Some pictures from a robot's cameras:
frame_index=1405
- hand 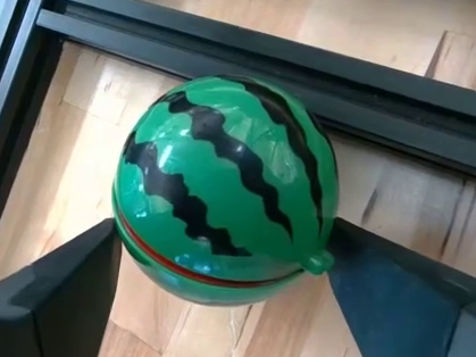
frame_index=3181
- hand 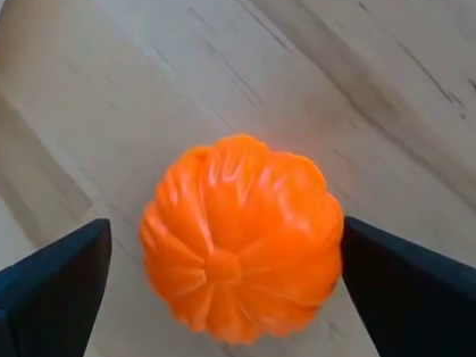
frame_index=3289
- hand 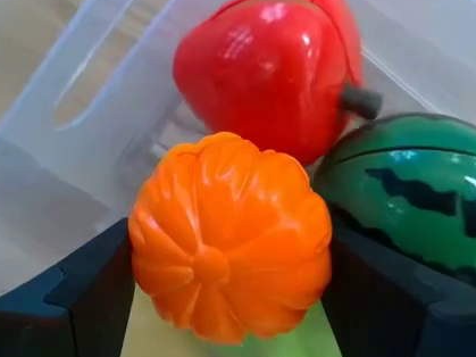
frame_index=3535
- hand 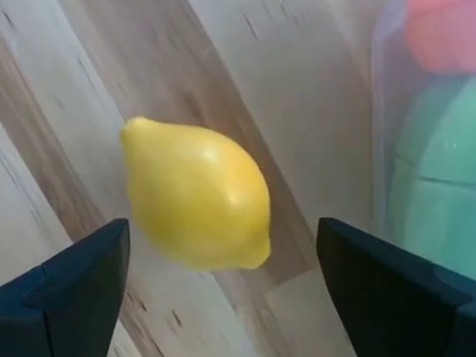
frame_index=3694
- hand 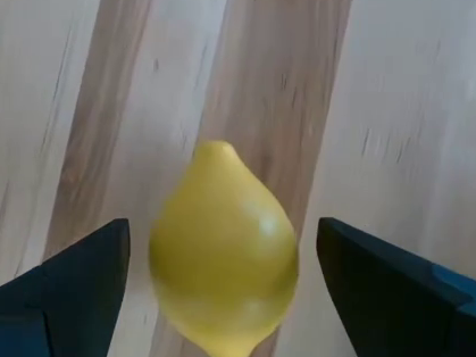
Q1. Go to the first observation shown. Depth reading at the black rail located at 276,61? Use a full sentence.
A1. Measured from the camera, the black rail located at 276,61 is 0.120 metres away.

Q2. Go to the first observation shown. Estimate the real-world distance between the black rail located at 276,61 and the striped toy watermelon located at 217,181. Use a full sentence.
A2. Going straight from the black rail located at 276,61 to the striped toy watermelon located at 217,181 covers 0.060 metres.

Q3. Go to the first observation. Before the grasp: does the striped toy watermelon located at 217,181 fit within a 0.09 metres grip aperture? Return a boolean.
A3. true

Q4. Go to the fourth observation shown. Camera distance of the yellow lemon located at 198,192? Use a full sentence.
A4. The estimated depth of the yellow lemon located at 198,192 from the camera is 0.109 metres.

